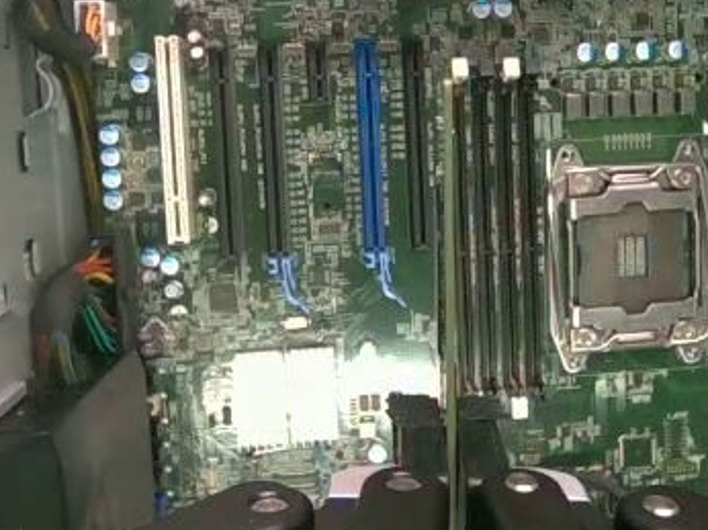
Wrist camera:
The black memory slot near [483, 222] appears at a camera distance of 0.360 m.
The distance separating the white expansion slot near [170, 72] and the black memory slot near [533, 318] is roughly 0.191 m.
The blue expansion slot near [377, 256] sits 0.349 m from the camera.
